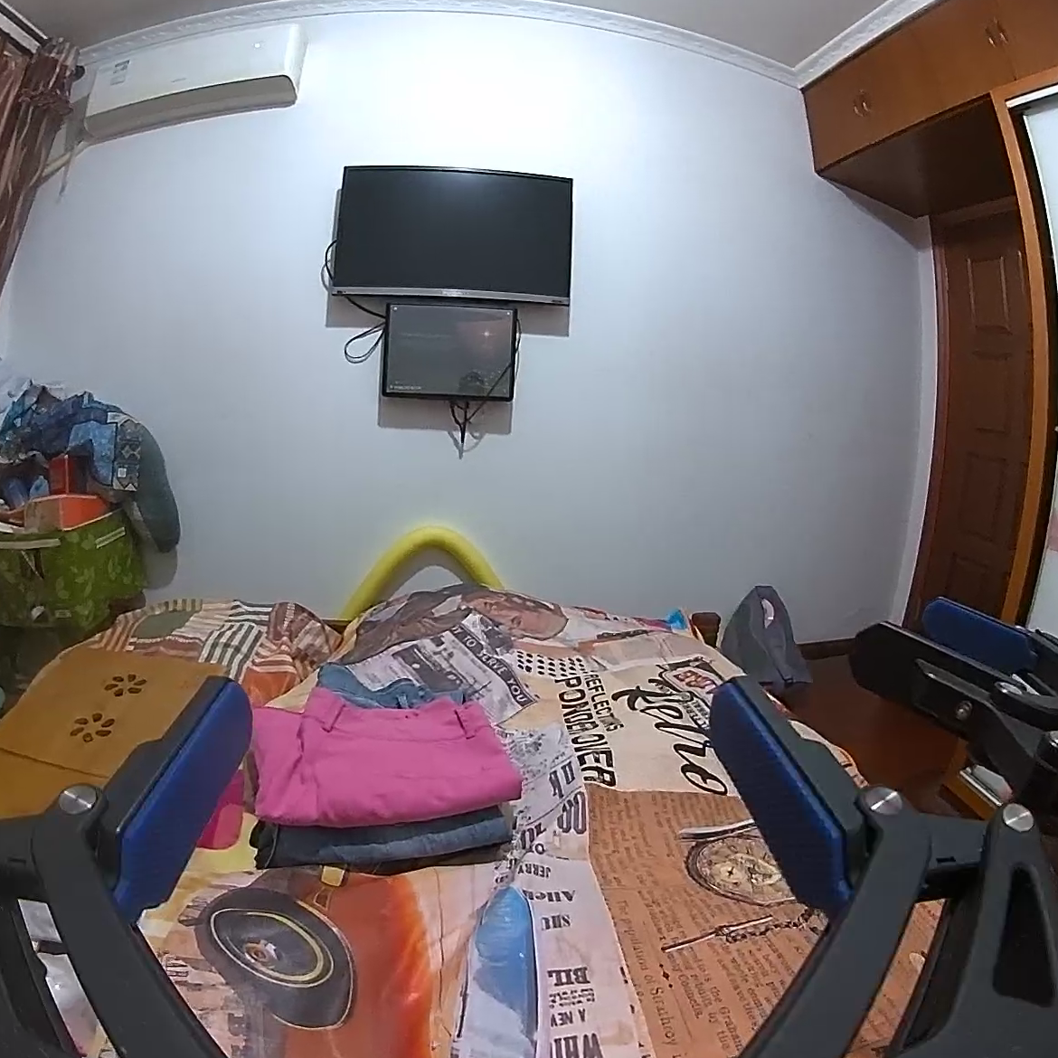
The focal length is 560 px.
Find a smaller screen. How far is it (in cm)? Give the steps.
Pixel: (449, 351)
Edge pixels: (383, 349), (514, 354)
Size in the image = sqrt((514 - 383)^2 + (354 - 349)^2) = 131 px
True size: about 38.5 cm
Depth = focal length * true size / size in the image = 560 * 38.5 / 131 = 164.6 cm
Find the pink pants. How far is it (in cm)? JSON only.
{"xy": [380, 756], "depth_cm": 49.8}
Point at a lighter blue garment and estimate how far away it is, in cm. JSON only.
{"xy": [402, 688], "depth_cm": 69.1}
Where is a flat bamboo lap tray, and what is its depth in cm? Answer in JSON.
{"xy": [90, 729], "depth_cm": 62.4}
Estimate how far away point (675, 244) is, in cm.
162.2
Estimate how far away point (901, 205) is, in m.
1.573
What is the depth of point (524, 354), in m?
1.662
